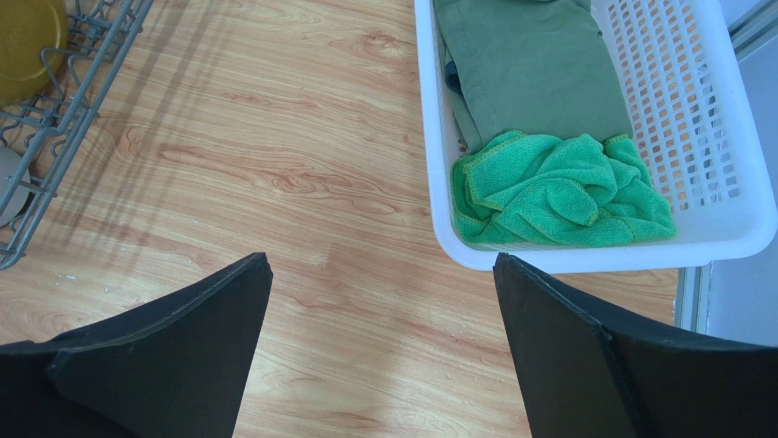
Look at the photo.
1. Which image half, left or right, should the arm drop a lid in so it is on the other side from the part of the rack at x=47, y=122?
right
2. To move the white basket at x=665, y=35 closer to the middle of the picture, which way would it have to go, left or right?
left
3. If this photo were cut into a left photo and a right photo, which one, left or right, would the white basket at x=665, y=35 mostly be missing from?
left
